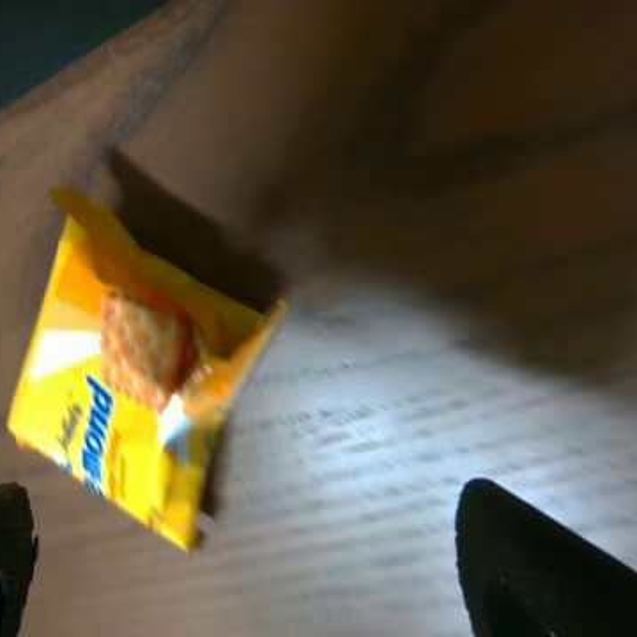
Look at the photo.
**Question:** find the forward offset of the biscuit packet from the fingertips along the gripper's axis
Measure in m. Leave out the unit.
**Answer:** 0.033

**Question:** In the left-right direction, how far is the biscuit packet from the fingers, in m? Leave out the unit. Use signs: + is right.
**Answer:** -0.019

